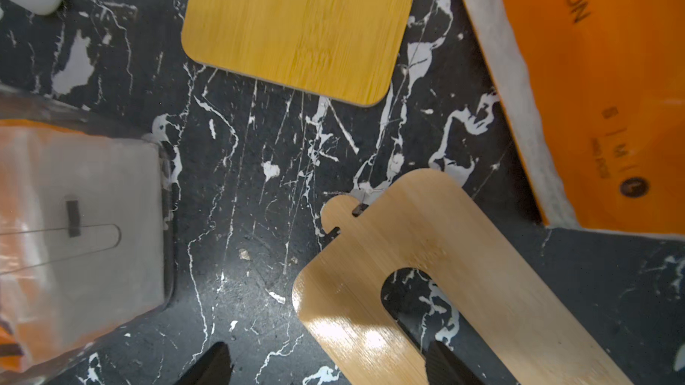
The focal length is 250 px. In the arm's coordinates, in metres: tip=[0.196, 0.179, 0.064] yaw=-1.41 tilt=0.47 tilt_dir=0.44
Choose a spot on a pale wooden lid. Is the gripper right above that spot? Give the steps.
Pale wooden lid: pixel (466, 254)
Spot straight below the gripper: (342, 305)
Error right in the image ≈ 0.066 m
Error up in the image ≈ 0.028 m
Image right, in the arm's axes = (cos(yaw), sin(yaw)) = (cos(-1.41), sin(-1.41)) = (0.160, -0.987)
Image up, in the arm's axes = (-sin(yaw), cos(yaw)) = (0.987, 0.160)
Move = error right × image right + error up × image up = 0.066 × (0.160, -0.987) + 0.028 × (0.987, 0.160) = (0.038, -0.061) m
New position = tip + move = (0.196, 0.179) + (0.038, -0.061) = (0.234, 0.118) m
Distance to move = √(0.038² + (-0.061)²) = 0.072 m
Lined up (within 0.02 m)? 0.072 ≥ 0.02, so no
